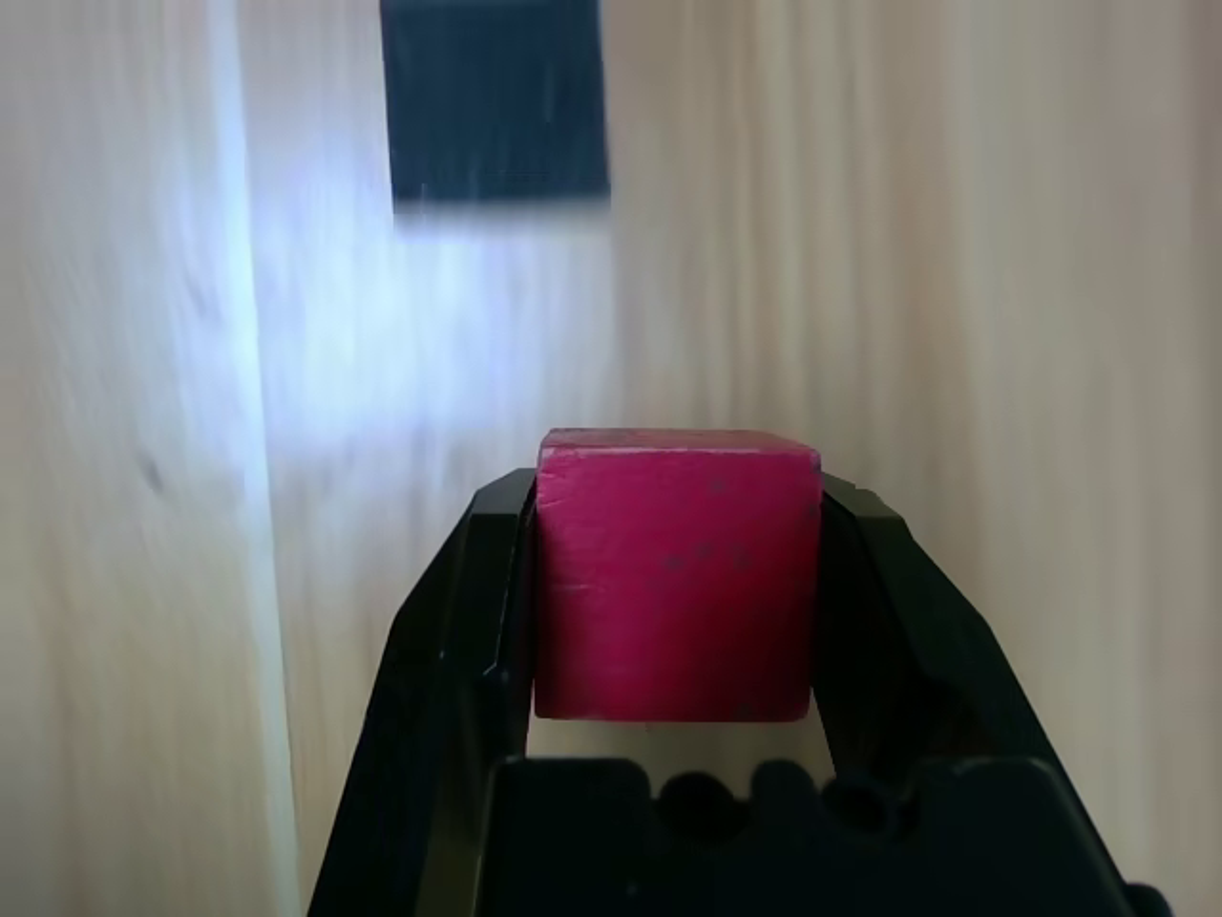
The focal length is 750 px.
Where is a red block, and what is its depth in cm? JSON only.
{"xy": [676, 533], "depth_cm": 10.8}
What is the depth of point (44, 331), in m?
0.171
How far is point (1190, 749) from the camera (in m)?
0.169
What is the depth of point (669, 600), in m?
0.109
